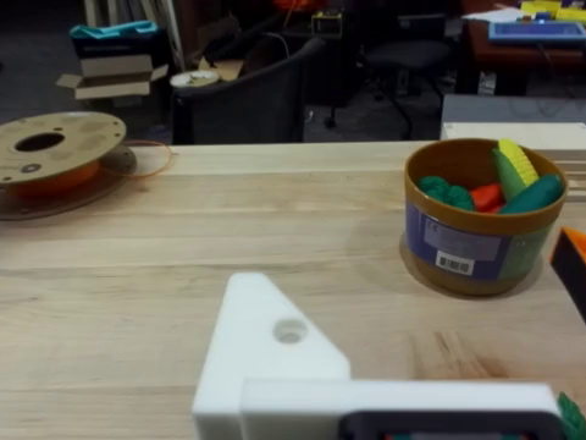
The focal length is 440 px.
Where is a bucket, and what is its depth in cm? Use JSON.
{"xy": [474, 249], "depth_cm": 36.2}
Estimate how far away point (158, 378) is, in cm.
33.9
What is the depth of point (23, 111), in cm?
299.1
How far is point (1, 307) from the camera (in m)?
0.40
